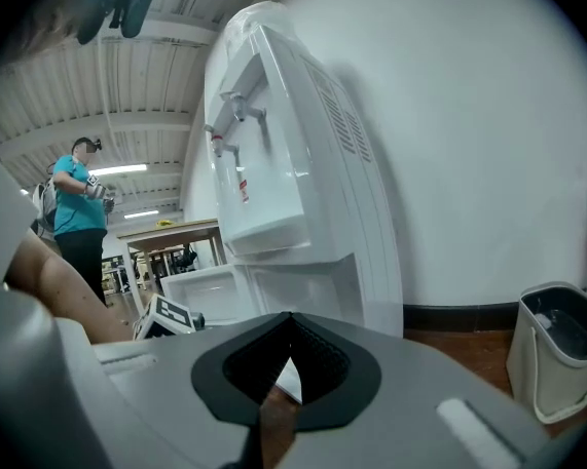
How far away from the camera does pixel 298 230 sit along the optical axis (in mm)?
181

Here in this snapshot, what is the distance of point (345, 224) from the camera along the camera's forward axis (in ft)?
0.600

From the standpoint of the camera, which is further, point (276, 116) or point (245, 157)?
point (245, 157)

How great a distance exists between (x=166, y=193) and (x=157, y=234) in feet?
13.710

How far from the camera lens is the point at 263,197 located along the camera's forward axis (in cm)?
26.9

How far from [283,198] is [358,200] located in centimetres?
11.3

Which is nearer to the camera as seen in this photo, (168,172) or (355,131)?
(355,131)

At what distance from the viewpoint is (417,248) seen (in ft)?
1.403

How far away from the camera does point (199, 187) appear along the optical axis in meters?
2.361

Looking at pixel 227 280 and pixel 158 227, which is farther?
pixel 158 227

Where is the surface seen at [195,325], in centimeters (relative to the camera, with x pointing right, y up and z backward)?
(-14.5, -13.5, -18.8)

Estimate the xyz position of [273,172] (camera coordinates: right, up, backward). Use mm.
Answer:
(-31, 99, -239)

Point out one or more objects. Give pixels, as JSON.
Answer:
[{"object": "person", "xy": [74, 201]}]

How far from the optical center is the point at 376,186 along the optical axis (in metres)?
0.302

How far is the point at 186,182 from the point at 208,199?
199.5 centimetres

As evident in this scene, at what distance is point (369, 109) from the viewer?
0.446 metres

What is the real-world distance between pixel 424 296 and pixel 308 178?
570mm

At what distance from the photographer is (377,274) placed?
233 mm
